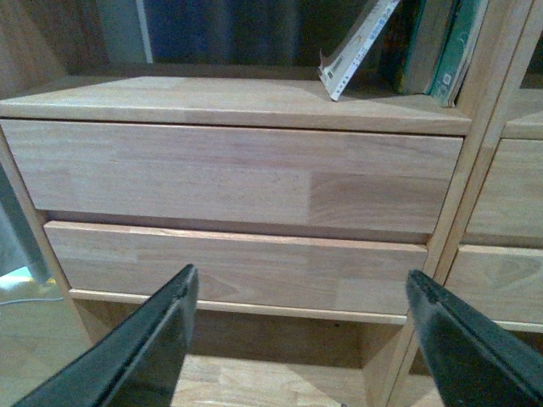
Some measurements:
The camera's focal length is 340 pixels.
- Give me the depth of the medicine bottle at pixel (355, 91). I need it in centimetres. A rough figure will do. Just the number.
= no medicine bottle in this image
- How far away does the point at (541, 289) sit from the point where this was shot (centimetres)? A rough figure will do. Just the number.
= 47
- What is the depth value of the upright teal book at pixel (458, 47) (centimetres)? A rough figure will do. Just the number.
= 38
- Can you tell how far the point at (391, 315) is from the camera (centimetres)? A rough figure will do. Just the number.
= 53
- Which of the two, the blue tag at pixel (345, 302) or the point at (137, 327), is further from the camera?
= no blue tag in this image
